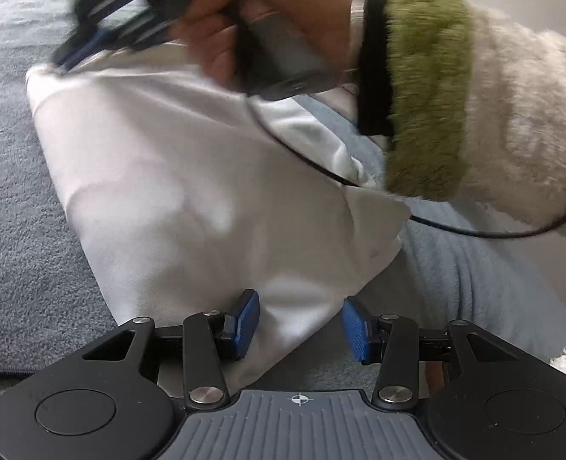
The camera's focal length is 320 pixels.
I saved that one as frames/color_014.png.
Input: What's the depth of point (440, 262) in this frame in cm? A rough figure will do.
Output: 30
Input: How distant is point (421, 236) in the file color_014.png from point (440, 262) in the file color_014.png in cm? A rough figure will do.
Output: 4
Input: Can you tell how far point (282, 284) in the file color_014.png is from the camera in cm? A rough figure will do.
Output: 16
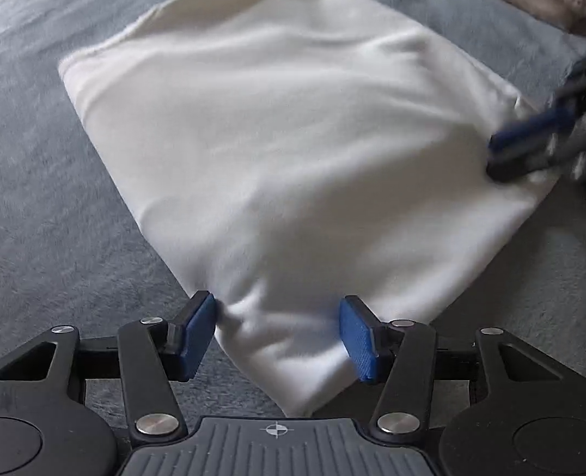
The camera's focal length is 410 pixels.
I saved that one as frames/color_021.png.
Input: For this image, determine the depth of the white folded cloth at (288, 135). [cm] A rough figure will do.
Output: 18
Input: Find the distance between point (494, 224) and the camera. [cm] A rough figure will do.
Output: 17
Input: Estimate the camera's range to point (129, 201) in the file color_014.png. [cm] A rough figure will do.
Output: 14
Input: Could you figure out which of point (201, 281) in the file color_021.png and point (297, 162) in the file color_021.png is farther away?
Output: point (297, 162) in the file color_021.png
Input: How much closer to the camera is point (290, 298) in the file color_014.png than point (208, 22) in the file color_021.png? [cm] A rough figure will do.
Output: 8
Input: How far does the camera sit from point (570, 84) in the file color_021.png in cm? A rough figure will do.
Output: 16
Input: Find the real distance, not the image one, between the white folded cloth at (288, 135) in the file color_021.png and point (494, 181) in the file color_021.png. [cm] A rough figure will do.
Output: 10
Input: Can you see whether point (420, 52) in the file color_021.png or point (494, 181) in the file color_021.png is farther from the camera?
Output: point (420, 52) in the file color_021.png
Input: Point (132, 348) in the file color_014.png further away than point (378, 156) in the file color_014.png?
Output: no
